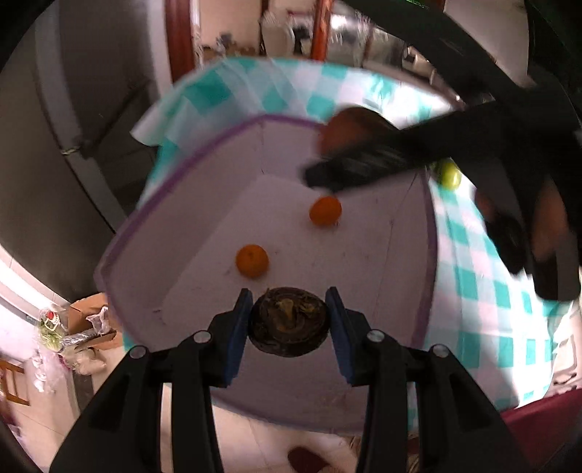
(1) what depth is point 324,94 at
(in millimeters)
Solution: around 426 millimeters
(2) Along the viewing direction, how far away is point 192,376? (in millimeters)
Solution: around 55 millimeters
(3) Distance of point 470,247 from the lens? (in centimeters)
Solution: around 32.5 centimeters
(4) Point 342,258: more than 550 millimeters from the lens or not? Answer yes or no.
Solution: no
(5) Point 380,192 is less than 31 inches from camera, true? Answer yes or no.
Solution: yes
